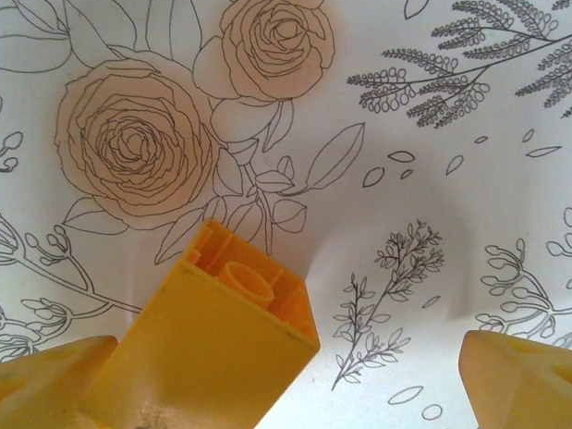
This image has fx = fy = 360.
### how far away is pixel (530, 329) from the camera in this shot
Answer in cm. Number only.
10.6

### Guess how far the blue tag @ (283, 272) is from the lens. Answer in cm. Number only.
Not in this picture.

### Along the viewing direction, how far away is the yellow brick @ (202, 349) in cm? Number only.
6.6

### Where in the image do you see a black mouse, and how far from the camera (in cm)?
No black mouse in this image.

